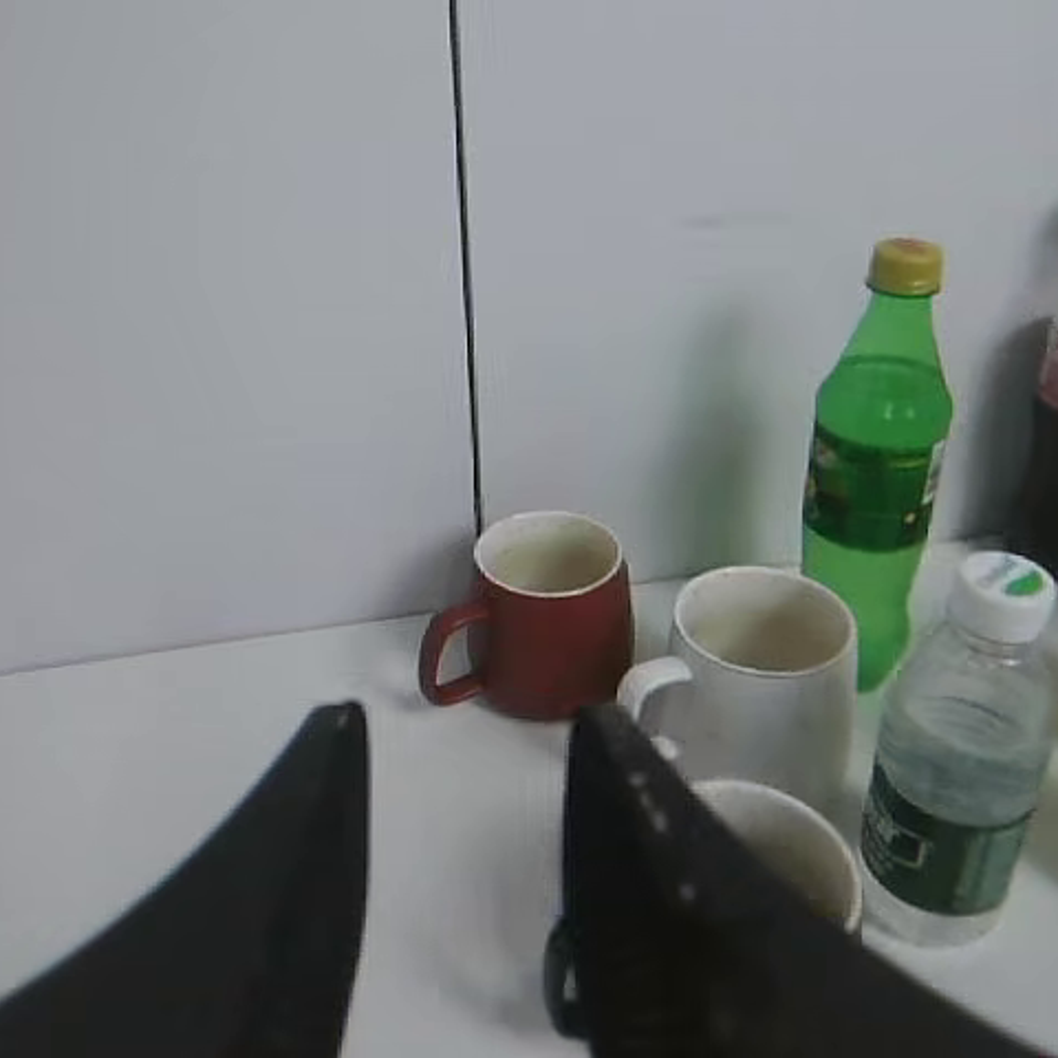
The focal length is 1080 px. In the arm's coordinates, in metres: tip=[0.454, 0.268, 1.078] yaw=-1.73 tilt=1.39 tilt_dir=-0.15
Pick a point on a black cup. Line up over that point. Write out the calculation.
Black cup: pixel (792, 849)
Going straight down, the gripper lands: below the picture
Error right in the picture ≈ 0.124 m
Error up in the picture ≈ 0.203 m
Picture right, in the arm's axes = (cos(yaw), sin(yaw)) = (cos(-1.73), sin(-1.73)) = (-0.159, -0.987)
Picture up, in the arm's axes = (-sin(yaw), cos(yaw)) = (0.987, -0.159)
Move = error right × picture right + error up × picture up = 0.124 × (-0.159, -0.987) + 0.203 × (0.987, -0.159) = (0.181, -0.155) m
Target = tip + move = (0.454, 0.268) + (0.181, -0.155) = (0.635, 0.113) m
Distance to move = √(0.181² + (-0.155)²) = 0.238 m
Lined up already (within 0.02 m)? 0.238 ≥ 0.02, so no
